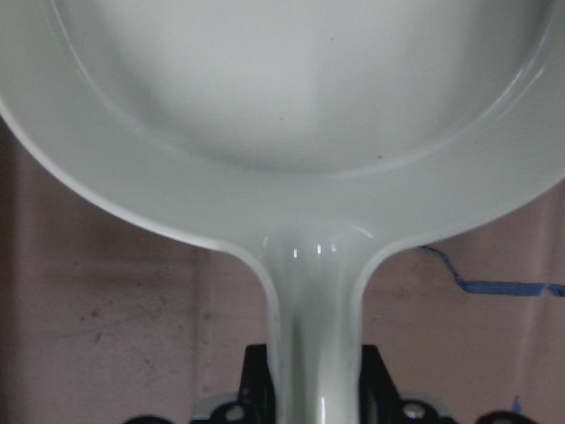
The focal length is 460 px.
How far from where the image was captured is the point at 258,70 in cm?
20.1

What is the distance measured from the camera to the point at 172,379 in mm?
358

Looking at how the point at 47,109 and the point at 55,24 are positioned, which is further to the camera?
the point at 55,24

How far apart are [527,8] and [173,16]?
14.5cm

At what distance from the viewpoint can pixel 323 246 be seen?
164mm

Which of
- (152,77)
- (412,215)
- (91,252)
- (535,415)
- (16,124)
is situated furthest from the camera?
(535,415)

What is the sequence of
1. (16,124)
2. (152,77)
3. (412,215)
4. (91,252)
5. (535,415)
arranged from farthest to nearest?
(535,415)
(91,252)
(152,77)
(412,215)
(16,124)

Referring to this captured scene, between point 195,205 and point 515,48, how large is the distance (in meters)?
0.145

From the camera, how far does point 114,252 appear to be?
33.7cm

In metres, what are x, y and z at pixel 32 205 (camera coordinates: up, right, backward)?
(0.005, -0.180, -0.330)

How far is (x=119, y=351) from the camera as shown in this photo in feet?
1.158

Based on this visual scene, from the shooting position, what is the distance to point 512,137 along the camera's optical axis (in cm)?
17.5

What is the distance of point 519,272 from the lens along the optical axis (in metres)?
0.338

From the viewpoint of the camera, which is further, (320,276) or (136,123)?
(136,123)

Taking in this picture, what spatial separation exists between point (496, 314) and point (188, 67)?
11.14 inches

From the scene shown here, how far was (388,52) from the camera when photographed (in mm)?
198

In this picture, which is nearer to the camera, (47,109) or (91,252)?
(47,109)

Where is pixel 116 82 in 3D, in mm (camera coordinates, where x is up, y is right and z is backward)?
(56, -72, -198)

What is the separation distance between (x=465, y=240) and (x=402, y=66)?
17.7 cm

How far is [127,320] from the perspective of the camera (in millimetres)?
348

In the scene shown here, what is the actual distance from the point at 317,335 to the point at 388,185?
0.074 meters

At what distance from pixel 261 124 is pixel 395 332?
0.702 feet

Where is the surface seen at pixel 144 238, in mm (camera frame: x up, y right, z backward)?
(-19, -100, -335)
